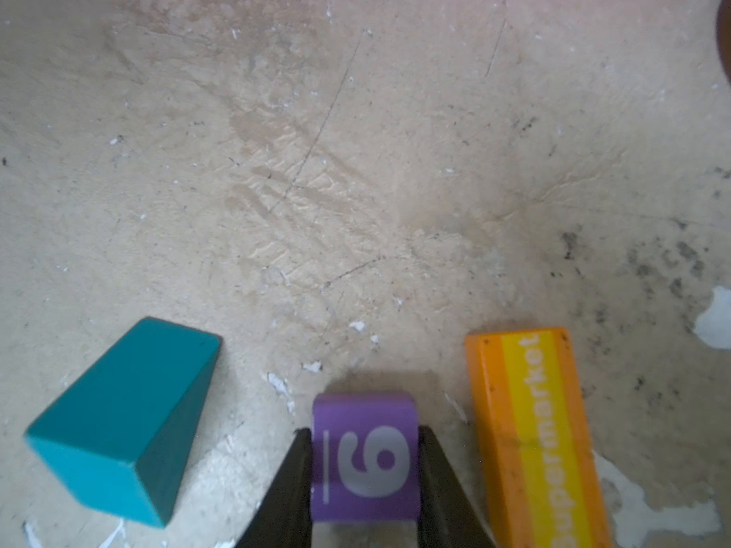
Q: What distance is the worn beige tabletop at pixel (349, 190) from the camera at? A rough figure will do.
A: 5in
Q: Is point (395, 397) at less than 2in from the camera? True or false?
A: False
Q: does the teal wedge-shaped wooden block at pixel (130, 417) sit further than 1in away from the lens
True or false?
A: True
Q: Between point (494, 421) and point (609, 102), which is nearer the lens?
A: Point (494, 421)
Q: So how far is point (642, 492) from the teal wedge-shaped wooden block at pixel (130, 417)? A rough figure will do.
A: 6in
Q: I need to know: is point (617, 380) over 6.9in from the camera? True or false?
A: False
Q: Report the depth value at point (29, 255). A rough figure will do.
A: 4in
